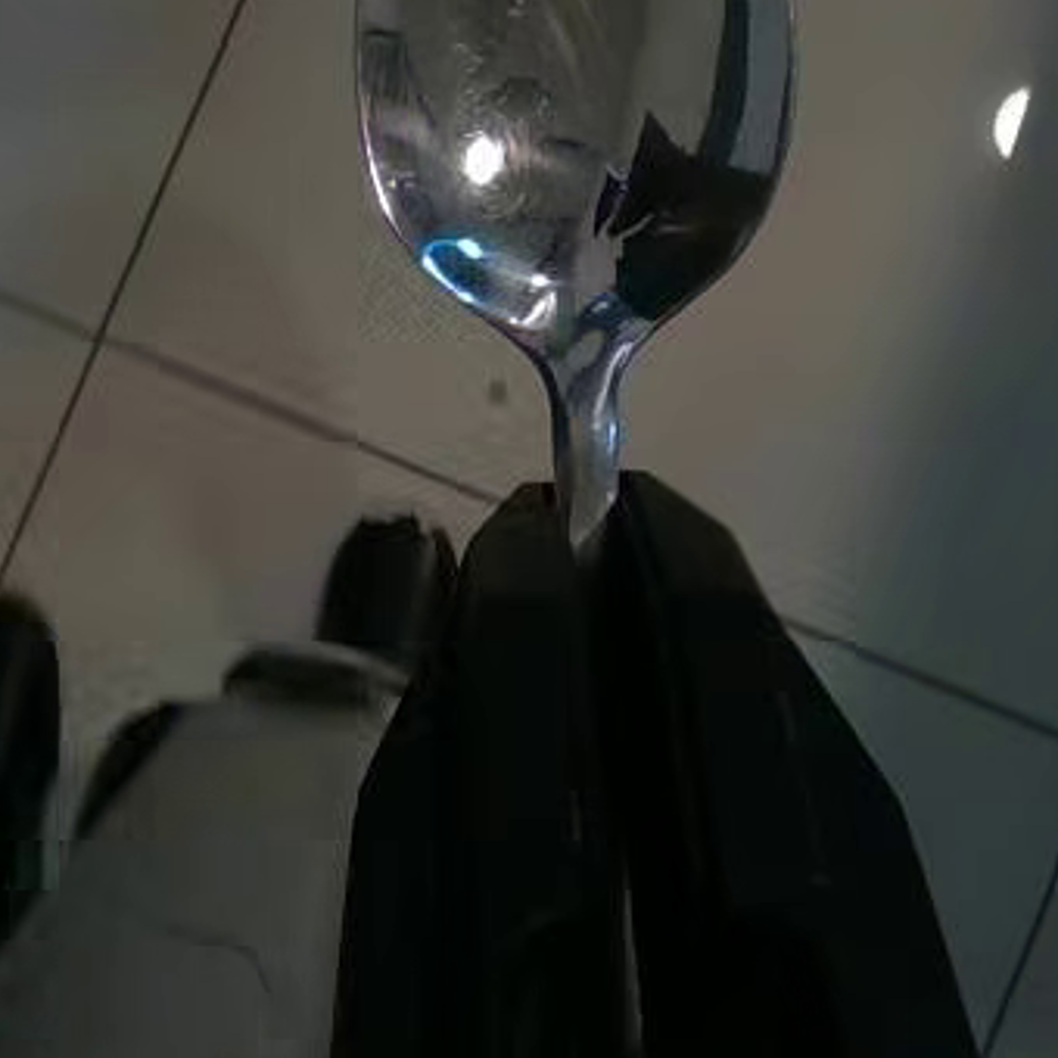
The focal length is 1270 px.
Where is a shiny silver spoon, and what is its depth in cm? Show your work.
Position in the image: (574, 20)
Opposite edges: (359, 88), (791, 88)
Size in the image = 791 - 359 = 432 px
True size ≈ 4.0 cm
Depth = focal length × true size / size in the image = 1270 × 4.0 / 432 = 11.8 cm
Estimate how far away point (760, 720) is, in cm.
7.3
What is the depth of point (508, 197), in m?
0.115
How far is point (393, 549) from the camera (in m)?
0.649
